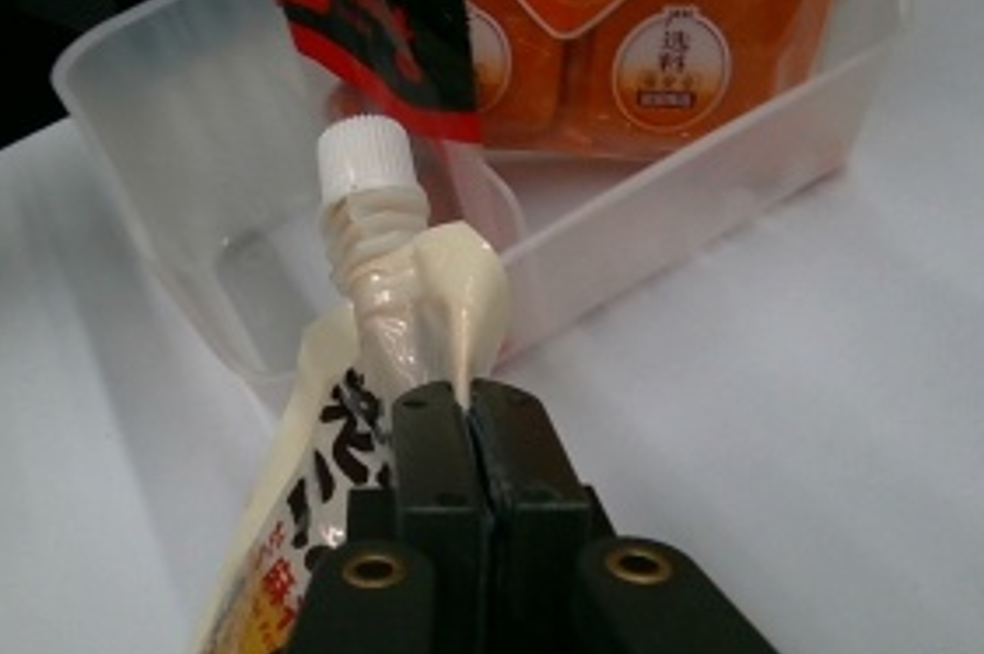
In reality, the white cap is 2.0cm wide.
